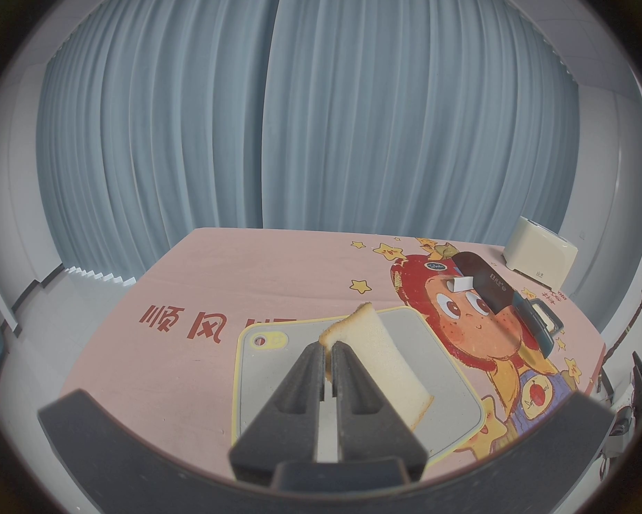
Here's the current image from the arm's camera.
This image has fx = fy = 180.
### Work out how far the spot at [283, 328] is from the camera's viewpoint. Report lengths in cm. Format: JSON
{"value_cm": 22.0}

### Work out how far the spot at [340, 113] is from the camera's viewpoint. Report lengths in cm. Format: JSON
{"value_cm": 72.7}

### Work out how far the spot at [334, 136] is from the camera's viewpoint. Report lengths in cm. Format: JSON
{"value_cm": 79.1}

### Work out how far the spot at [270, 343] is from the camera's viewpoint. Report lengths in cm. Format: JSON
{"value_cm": 19.9}

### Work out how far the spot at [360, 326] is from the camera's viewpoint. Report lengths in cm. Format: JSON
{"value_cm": 9.4}

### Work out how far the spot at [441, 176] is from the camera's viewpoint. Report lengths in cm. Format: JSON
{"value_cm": 87.0}

